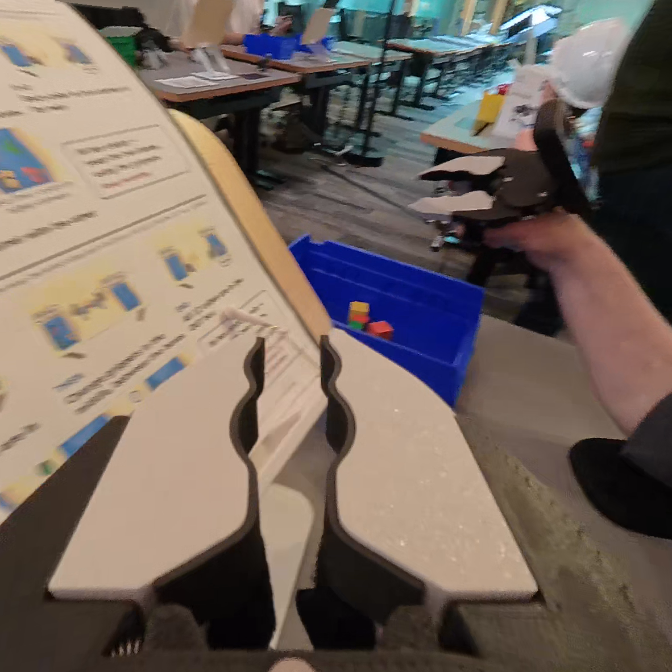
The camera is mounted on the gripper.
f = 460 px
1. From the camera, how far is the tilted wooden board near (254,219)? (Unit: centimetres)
35.8cm.
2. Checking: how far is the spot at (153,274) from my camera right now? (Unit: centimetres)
Close to 26.5cm.
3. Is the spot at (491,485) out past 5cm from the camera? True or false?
true
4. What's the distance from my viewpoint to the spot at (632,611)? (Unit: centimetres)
6.1cm from the camera.
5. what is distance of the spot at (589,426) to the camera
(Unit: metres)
It's 0.634m away.
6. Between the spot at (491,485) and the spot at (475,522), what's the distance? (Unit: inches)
It comes to 0.4in.
